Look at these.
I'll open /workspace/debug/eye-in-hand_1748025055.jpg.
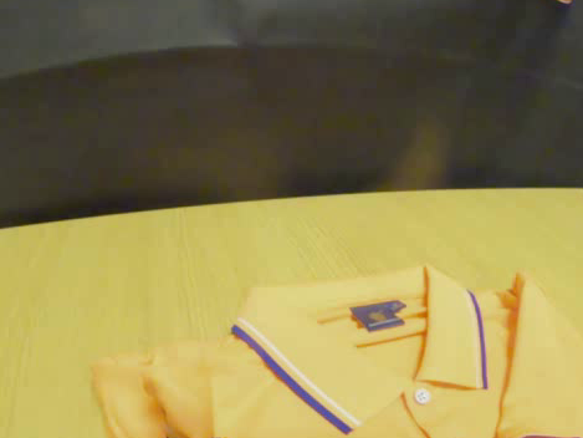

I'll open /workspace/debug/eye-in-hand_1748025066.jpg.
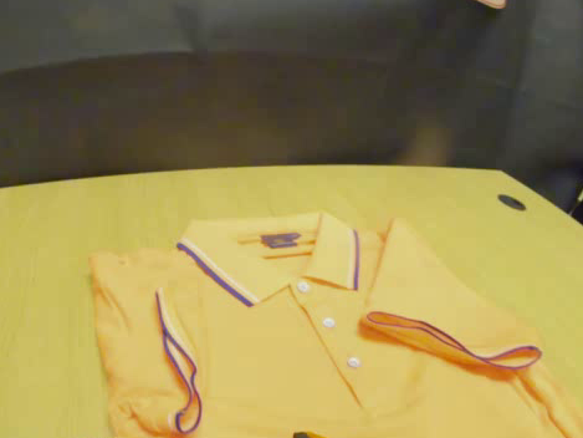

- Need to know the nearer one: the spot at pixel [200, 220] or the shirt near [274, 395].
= shirt near [274, 395]
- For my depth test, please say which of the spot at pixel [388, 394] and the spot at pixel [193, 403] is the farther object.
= spot at pixel [388, 394]
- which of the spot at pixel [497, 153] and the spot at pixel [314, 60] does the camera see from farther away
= spot at pixel [497, 153]
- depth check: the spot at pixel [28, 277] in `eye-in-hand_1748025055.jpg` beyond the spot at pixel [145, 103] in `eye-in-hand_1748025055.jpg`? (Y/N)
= N
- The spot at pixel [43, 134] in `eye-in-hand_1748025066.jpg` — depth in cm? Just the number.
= 46.6
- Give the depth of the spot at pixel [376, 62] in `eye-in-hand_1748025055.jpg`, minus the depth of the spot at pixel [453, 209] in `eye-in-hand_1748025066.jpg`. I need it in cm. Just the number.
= -13.2
